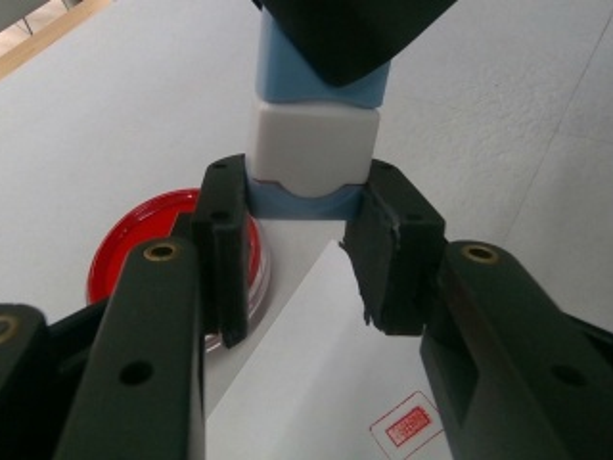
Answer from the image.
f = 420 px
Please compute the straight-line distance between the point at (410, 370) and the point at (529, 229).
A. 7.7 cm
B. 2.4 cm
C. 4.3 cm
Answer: A. 7.7 cm
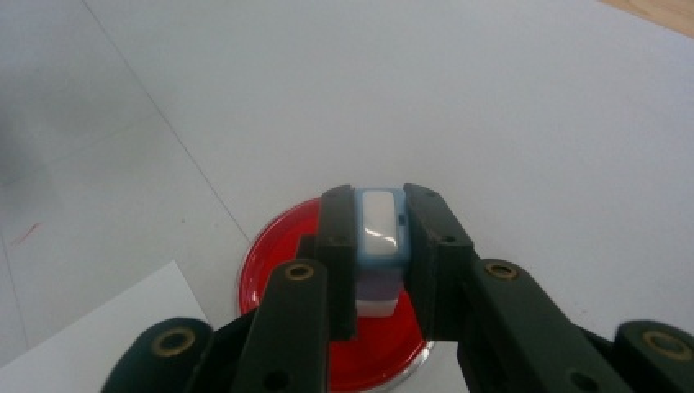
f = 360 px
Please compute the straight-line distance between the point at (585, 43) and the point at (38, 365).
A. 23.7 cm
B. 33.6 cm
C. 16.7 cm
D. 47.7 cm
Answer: B. 33.6 cm
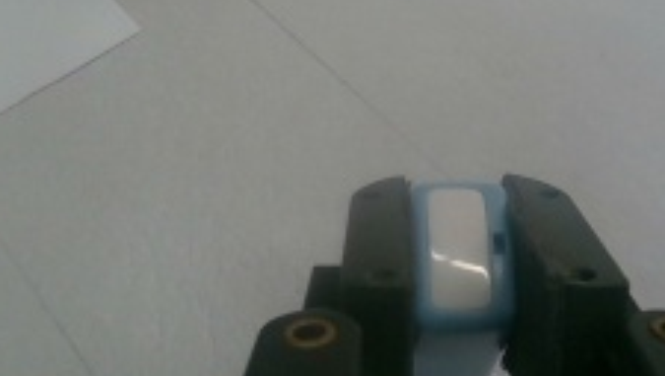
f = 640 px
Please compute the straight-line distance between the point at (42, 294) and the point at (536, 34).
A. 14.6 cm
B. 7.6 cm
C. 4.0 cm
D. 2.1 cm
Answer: A. 14.6 cm
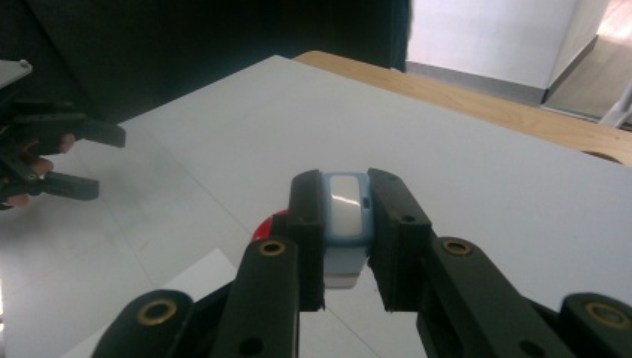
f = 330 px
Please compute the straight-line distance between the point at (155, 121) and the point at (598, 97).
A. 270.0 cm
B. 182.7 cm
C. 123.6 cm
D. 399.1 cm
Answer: B. 182.7 cm
